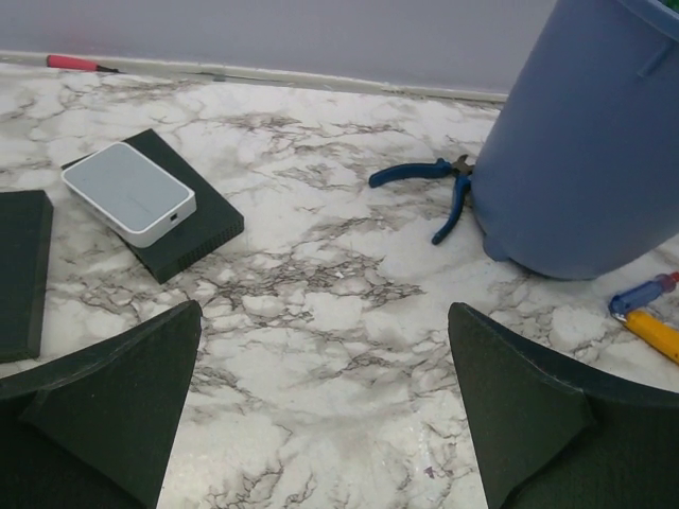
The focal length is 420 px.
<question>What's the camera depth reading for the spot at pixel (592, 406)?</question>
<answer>The range from the camera to the spot at pixel (592, 406) is 7 cm.</answer>
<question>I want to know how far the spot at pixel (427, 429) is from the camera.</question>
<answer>The photo places the spot at pixel (427, 429) at a depth of 36 cm.</answer>
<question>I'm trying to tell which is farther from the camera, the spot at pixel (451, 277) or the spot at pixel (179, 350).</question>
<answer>Between the spot at pixel (451, 277) and the spot at pixel (179, 350), the more distant from the lens is the spot at pixel (451, 277).</answer>
